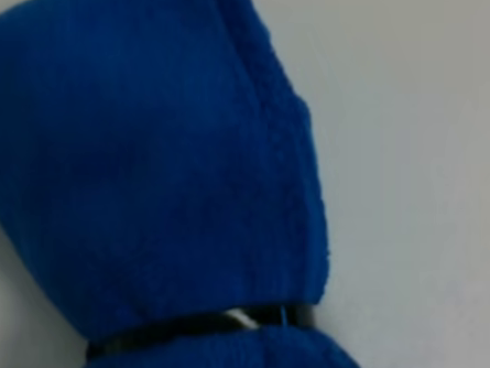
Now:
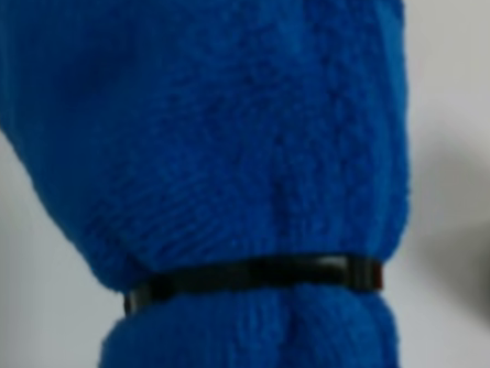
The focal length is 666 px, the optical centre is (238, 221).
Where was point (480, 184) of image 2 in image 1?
out of view
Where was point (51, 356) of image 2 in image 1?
out of view
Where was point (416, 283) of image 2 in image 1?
out of view
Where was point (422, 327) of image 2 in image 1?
out of view
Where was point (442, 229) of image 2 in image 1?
out of view
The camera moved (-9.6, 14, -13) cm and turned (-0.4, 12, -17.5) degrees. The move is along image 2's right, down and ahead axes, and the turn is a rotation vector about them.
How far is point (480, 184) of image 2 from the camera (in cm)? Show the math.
Same point in image 1: out of view, so can't triangulate
Depth by eye ≈ 31.6 cm
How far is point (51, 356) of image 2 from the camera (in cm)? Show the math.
Same point in image 1: out of view, so can't triangulate
Depth by eye ≈ 22.1 cm
